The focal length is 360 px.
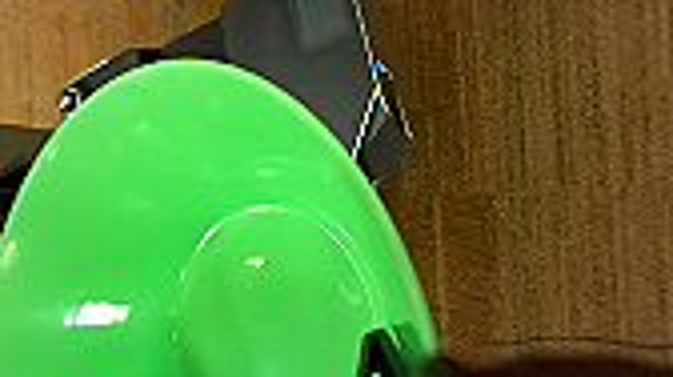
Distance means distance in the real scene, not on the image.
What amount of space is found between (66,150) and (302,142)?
120 millimetres

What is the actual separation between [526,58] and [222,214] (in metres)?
0.717

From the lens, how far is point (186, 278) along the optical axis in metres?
0.200

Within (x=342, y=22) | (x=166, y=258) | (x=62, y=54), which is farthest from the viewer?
(x=62, y=54)

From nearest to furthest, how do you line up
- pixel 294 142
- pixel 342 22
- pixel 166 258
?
pixel 294 142, pixel 166 258, pixel 342 22

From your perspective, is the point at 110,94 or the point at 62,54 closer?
the point at 110,94

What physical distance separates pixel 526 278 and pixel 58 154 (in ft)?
2.511

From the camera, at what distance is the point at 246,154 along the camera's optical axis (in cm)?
17.7

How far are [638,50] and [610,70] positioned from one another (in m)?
0.052

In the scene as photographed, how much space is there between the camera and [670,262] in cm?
63.4

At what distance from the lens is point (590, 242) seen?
67.5 cm

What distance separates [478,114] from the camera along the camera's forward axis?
2.406 feet

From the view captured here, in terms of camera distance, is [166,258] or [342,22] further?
[342,22]

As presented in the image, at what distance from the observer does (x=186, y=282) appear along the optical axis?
20.0cm

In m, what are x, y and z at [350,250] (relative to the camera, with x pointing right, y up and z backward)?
(0.007, -0.029, -0.170)

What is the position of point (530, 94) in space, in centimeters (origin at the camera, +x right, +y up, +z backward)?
(37.8, 18.3, -70.2)

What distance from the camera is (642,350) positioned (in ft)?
2.123

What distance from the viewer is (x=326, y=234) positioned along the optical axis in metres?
0.176

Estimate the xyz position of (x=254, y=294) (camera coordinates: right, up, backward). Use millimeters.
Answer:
(-41, -53, -181)

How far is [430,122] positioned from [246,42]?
403mm

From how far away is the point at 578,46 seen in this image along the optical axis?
674 millimetres

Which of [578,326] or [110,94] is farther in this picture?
[578,326]

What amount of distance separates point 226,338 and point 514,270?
0.681 metres
